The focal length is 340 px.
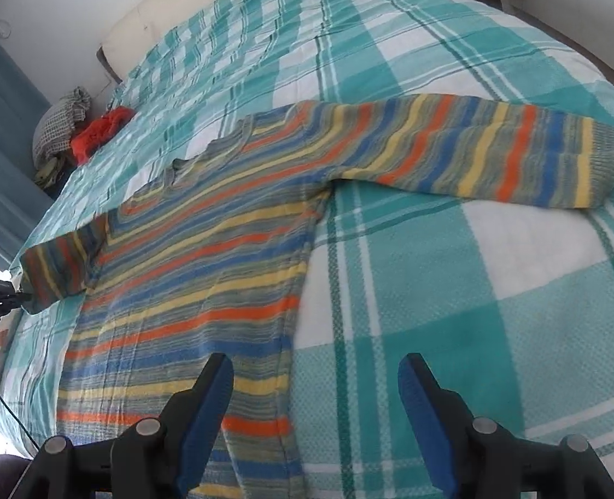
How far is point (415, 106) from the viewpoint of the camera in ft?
0.944

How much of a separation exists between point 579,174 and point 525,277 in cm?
8.9

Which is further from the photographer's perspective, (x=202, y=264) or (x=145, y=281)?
(x=145, y=281)

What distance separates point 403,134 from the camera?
27.8cm

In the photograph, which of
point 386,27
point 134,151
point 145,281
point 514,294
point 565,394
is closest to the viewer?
point 565,394

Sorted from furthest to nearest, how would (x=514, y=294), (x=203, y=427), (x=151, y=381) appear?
1. (x=151, y=381)
2. (x=514, y=294)
3. (x=203, y=427)

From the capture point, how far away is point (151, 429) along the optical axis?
0.067 meters

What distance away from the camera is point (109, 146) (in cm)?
121.9

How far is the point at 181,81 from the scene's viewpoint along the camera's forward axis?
3.946 feet

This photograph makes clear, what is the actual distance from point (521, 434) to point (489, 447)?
0.312 ft

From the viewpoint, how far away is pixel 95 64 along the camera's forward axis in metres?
1.756

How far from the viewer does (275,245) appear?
27.4cm

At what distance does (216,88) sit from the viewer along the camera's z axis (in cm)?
73.9

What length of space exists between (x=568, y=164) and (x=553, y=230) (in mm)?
60

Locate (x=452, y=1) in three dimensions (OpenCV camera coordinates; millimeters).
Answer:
(252, -446, 434)

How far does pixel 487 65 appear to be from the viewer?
281 mm

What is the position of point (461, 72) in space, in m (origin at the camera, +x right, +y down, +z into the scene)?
(0.161, -0.190, 0.293)

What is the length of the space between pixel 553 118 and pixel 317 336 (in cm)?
25.4

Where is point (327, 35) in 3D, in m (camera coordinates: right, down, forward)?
(0.037, -0.426, 0.570)

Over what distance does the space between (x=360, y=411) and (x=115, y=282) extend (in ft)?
1.172

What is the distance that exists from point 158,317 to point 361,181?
0.224m

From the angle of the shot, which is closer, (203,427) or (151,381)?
(203,427)

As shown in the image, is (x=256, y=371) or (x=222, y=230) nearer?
(x=256, y=371)
